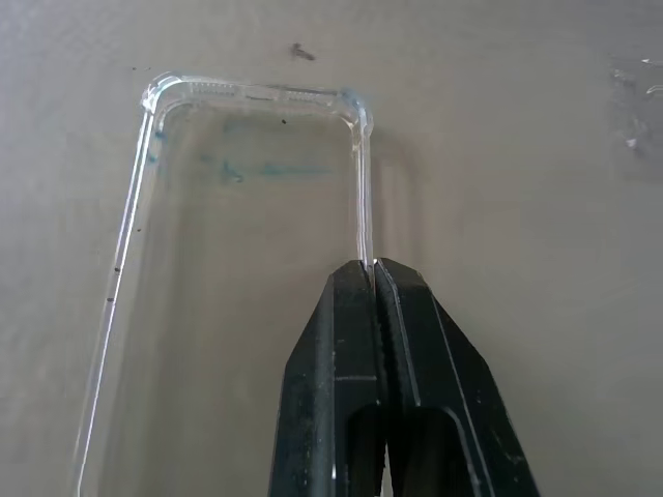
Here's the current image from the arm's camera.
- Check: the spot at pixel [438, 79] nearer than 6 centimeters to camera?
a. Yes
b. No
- b. No
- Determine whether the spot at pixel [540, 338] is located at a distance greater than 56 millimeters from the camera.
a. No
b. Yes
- b. Yes
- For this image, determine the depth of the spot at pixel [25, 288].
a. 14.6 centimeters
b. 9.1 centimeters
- b. 9.1 centimeters
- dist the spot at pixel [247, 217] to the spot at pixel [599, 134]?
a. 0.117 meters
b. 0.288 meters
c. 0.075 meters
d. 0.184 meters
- a. 0.117 meters
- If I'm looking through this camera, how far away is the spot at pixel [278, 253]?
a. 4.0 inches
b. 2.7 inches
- a. 4.0 inches
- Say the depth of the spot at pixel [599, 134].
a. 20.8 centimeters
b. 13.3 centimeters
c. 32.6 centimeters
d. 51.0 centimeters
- b. 13.3 centimeters
